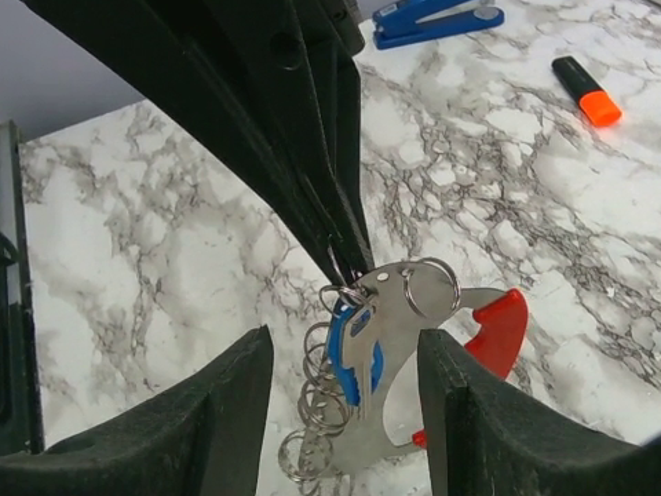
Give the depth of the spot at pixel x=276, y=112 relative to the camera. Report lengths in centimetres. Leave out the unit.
15.0
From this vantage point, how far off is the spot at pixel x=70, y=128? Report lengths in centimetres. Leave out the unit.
61.9
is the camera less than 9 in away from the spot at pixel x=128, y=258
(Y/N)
N
